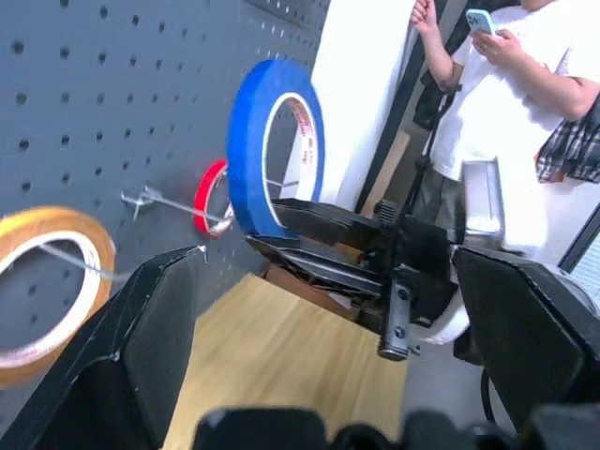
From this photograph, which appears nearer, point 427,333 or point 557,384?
point 557,384

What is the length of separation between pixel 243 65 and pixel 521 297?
0.35 metres

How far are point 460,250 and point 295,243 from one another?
3.59 inches

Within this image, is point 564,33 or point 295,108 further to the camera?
point 564,33

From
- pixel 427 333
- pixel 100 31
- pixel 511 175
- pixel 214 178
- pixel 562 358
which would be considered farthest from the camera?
pixel 214 178

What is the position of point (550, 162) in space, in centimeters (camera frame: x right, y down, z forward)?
(79.5, -20.5, 116.2)

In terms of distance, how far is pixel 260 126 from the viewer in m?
0.17

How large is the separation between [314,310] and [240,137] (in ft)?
1.43

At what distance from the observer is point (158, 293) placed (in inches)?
2.90

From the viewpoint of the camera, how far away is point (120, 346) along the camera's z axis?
0.199 feet

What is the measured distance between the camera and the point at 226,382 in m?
0.41

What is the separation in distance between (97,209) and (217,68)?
0.526ft

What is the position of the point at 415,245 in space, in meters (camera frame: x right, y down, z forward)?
(0.053, 0.008, 0.171)

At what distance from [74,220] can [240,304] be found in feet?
1.13

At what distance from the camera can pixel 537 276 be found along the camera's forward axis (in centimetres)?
7.6

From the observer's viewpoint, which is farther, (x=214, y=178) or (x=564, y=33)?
(x=564, y=33)

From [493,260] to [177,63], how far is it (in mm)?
271

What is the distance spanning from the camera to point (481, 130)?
100.9 cm

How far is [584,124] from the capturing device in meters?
1.10

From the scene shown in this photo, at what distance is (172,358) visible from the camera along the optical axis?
0.260 feet

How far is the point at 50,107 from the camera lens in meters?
0.20

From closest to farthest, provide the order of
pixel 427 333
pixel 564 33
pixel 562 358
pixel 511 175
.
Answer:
1. pixel 562 358
2. pixel 511 175
3. pixel 427 333
4. pixel 564 33

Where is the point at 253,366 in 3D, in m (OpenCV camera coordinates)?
(-0.056, 0.168, 0.444)
